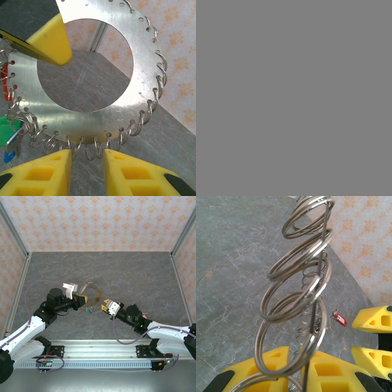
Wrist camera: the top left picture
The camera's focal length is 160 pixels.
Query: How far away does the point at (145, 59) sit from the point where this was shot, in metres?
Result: 0.142
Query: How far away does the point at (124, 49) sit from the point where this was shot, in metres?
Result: 0.756
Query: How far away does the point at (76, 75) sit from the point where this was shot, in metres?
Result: 0.542
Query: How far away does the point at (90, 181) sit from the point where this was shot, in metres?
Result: 0.268
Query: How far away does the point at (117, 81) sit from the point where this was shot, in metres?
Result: 0.648
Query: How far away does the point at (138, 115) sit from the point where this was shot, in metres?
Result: 0.139
